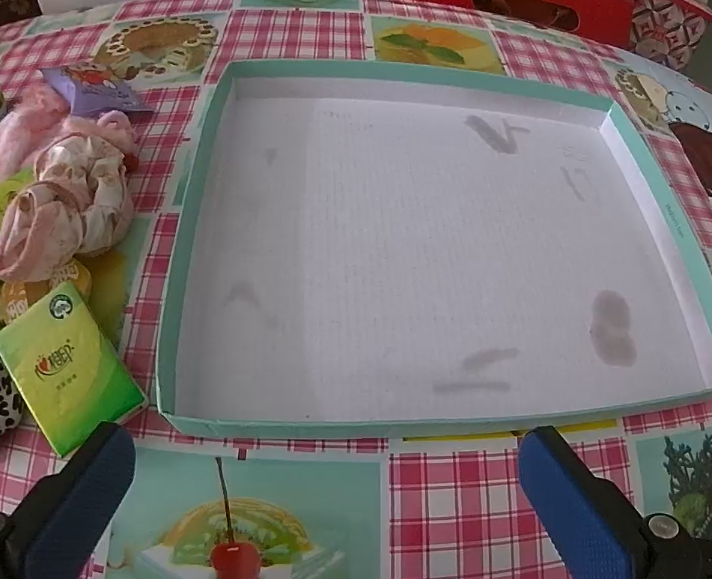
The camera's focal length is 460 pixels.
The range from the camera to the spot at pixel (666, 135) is 33.7 cm.
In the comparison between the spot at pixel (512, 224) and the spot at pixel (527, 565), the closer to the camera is the spot at pixel (527, 565).
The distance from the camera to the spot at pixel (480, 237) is 24.5 cm.
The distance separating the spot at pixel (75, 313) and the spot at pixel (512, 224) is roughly 22.9 cm.
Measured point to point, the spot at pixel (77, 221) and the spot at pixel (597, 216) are 29.8 cm apart.
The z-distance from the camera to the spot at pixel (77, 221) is 18.7 cm.
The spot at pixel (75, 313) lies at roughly 16.7 cm from the camera.
